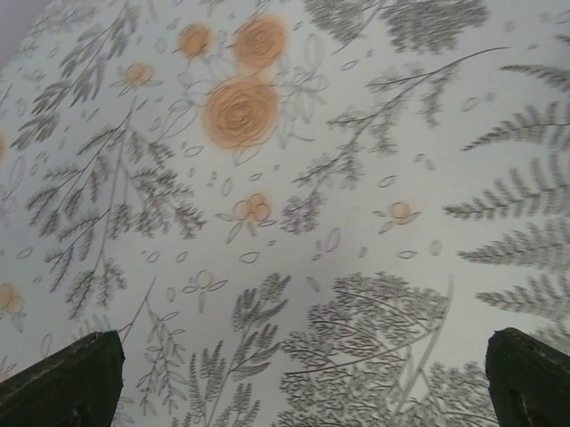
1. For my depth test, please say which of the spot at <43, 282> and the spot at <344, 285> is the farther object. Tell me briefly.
Farther: the spot at <43, 282>
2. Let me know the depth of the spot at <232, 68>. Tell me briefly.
The spot at <232, 68> sits about 204 millimeters away.
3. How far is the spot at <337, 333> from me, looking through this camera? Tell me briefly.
Around 162 millimeters.
